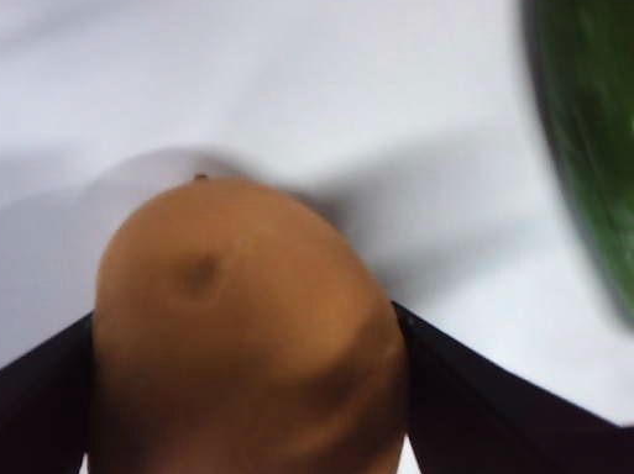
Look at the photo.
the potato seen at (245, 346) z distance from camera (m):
0.09
